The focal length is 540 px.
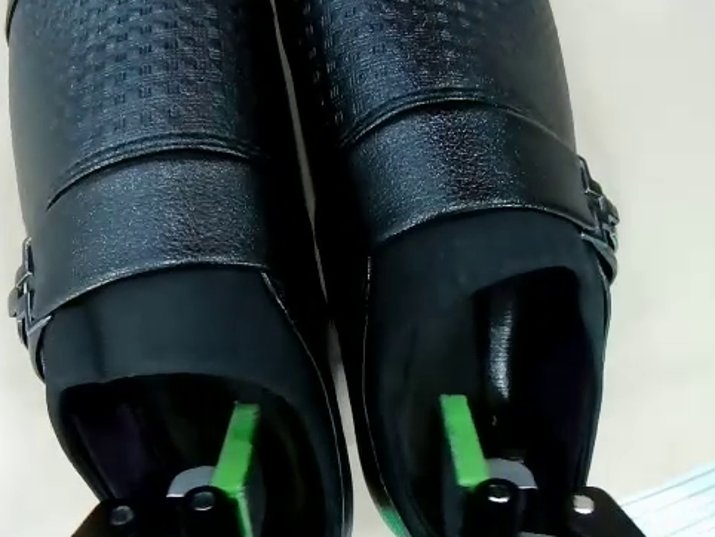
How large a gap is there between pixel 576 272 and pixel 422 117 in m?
0.047

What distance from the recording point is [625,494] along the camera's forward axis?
10.25 inches

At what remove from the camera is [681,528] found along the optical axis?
50.0 centimetres

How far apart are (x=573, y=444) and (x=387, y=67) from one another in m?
0.104

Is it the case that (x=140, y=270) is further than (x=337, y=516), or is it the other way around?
(x=337, y=516)

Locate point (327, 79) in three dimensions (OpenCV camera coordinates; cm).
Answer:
(-0.7, -4.5, 12.3)

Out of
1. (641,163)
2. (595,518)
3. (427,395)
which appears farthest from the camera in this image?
(641,163)

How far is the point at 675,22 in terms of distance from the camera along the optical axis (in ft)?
0.595

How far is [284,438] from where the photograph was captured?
4.33 inches

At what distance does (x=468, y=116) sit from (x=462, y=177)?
1.6 cm

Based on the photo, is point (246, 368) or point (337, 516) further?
point (337, 516)

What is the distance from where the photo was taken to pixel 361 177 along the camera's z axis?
0.113 m

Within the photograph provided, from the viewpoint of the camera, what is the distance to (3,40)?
14.7cm

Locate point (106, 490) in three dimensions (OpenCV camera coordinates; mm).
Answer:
(-61, 54, 113)

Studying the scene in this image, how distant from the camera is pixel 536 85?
12.2cm

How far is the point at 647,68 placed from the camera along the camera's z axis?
7.34 inches

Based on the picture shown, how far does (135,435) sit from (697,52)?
0.251m

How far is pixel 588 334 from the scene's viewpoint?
115 millimetres

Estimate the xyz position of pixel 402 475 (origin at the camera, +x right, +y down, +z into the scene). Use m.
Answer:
(0.011, 0.049, 0.121)

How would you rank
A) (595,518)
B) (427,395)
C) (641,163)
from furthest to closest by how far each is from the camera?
(641,163)
(427,395)
(595,518)

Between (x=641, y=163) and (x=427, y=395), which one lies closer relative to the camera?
(x=427, y=395)

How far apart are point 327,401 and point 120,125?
0.072 metres
